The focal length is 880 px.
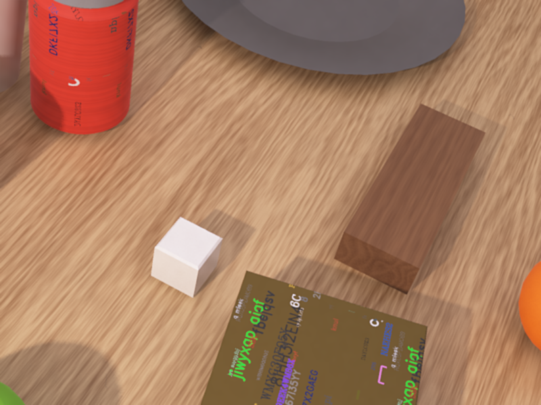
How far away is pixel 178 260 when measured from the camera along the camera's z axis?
18.57 inches

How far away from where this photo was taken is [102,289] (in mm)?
481

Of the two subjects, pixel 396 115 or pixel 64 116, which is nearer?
pixel 64 116

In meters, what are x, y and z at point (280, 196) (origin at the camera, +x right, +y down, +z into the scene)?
(0.006, -0.004, 0.553)

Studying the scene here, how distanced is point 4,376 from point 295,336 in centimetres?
14.5

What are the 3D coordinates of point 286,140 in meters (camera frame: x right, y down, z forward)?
(0.011, -0.042, 0.590)

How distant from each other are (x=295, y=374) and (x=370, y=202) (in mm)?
144

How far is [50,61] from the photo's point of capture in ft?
1.680

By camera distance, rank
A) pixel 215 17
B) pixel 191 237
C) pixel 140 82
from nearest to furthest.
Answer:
pixel 191 237 → pixel 140 82 → pixel 215 17

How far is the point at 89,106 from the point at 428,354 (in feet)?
0.816

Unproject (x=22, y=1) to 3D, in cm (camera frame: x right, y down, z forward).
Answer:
(-15.0, -12.2, 53.1)

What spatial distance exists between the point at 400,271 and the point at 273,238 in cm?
7.8

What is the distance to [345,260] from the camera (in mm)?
523

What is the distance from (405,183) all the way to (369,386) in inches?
6.38

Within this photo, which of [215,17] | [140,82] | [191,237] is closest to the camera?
[191,237]

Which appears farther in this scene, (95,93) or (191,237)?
(95,93)

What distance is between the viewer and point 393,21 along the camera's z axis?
0.702 metres

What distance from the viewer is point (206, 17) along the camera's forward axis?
2.106ft

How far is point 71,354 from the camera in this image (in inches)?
17.73

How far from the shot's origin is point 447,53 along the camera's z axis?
692mm

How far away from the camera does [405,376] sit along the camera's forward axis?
1.416ft

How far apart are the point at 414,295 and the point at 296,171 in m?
0.114

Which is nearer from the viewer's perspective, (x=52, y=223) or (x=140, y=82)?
(x=52, y=223)
